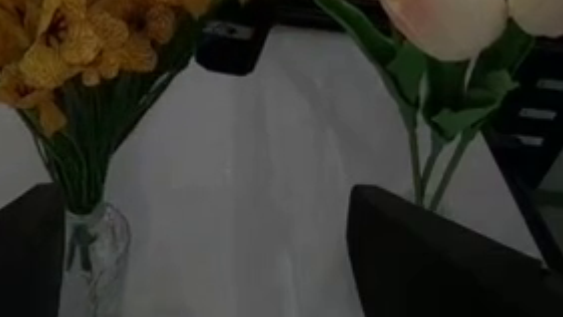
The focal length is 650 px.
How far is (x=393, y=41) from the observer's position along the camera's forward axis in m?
0.343

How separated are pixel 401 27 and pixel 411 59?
5.9cm

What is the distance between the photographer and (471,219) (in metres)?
0.598

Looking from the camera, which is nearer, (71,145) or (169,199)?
(71,145)

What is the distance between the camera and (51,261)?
90mm

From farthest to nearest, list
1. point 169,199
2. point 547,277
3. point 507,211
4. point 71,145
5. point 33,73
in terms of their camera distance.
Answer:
point 507,211, point 169,199, point 71,145, point 33,73, point 547,277

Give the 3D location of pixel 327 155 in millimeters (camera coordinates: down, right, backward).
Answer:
(-4, 40, -632)

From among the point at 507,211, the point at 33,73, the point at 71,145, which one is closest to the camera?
the point at 33,73

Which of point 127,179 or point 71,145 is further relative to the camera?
point 127,179

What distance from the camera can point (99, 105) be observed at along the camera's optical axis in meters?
0.260

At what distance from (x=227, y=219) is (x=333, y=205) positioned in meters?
0.098

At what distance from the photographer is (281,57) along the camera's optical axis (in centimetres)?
74.8

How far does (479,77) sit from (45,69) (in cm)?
19.0

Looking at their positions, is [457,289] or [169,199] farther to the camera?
[169,199]

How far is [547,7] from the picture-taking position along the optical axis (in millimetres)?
252

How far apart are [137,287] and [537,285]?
1.372 ft

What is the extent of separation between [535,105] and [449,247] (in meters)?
0.848

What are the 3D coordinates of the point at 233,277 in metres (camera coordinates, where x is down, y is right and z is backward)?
(0.089, -0.038, -0.497)

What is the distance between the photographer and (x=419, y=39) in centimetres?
27.0

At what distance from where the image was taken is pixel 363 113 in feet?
2.290

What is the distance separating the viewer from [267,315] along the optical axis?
1.571ft

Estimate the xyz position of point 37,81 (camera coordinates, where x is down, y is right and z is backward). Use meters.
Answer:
(-0.027, -0.085, -0.214)

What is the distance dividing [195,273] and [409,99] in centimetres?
22.4
